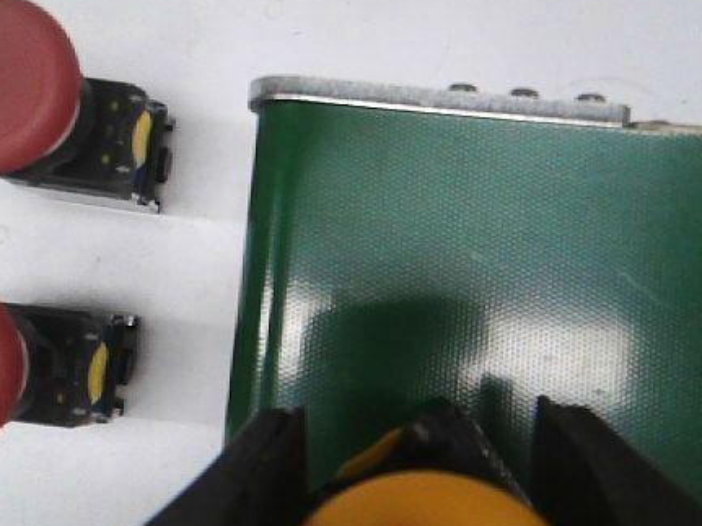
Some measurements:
The scene depth at the surface at (613,282) is one hundred sixty-one millimetres.
The distance between the camera and the surface at (404,324) comes out to one hundred sixty-four millimetres.
In terms of distance to the camera, between the surface at (134,163) and the surface at (583,502) the larger belongs to the surface at (134,163).
The picture puts the surface at (295,329) at a depth of one hundred sixty-six millimetres.
The camera sees the surface at (341,98) at a depth of one hundred sixty-nine millimetres.
